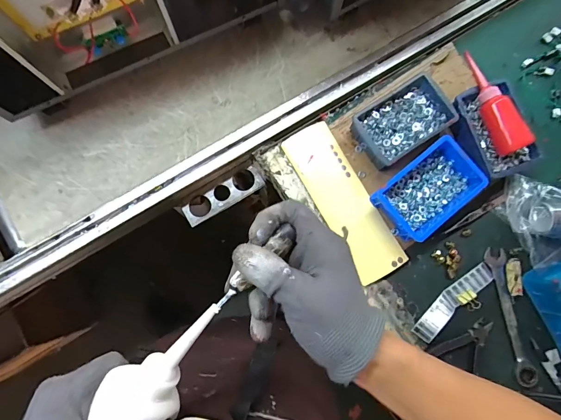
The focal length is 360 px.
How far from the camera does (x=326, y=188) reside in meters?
0.57

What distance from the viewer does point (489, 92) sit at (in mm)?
536

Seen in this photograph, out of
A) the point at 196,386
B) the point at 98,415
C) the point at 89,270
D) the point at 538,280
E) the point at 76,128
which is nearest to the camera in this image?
the point at 98,415

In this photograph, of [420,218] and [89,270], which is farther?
[89,270]

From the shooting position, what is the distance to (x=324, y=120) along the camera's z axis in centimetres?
58.6

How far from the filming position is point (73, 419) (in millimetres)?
247

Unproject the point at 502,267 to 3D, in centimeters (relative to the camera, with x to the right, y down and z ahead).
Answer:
(34.9, 9.0, 56.2)

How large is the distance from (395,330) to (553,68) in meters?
0.52

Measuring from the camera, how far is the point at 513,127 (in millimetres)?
523

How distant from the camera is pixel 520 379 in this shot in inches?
20.95

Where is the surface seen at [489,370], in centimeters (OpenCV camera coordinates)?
(30.8, 23.7, 52.7)

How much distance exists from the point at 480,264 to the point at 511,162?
16.5 centimetres

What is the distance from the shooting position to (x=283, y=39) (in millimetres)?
624

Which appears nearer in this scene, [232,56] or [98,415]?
[98,415]

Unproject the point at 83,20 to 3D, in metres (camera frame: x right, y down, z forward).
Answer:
(-0.265, -0.254, 0.480)

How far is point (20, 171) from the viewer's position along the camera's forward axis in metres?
0.57

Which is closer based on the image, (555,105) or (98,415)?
(98,415)

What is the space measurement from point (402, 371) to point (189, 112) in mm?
506

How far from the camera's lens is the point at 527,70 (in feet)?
2.03

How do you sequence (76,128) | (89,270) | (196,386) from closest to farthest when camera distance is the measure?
(196,386)
(76,128)
(89,270)

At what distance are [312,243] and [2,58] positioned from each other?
1.694 ft

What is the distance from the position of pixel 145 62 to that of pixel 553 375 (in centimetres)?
78.5

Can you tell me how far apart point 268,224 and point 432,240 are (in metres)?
0.40
